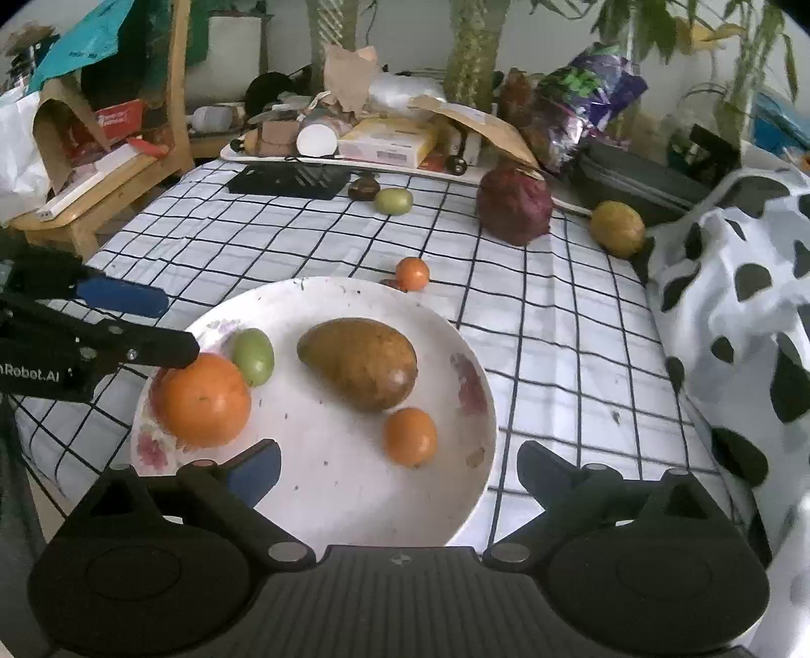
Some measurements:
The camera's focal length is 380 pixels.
To reach the green fruit at column 254, row 357 in this image, which way should the white plate at column 338, row 490 go vertically?
up

Moving the green fruit at column 254, row 357 toward the small orange fruit at column 409, row 430: is that a move to the left or to the right in this view?
right

If the big orange at column 201, row 403 stays put, which way does the small orange fruit at column 409, row 430 go to reach it, right or left?
left

Would a person carrying the white plate at column 338, row 490 over to the big orange at column 201, row 403 have to move it toward the right or the left side of the photo?
left

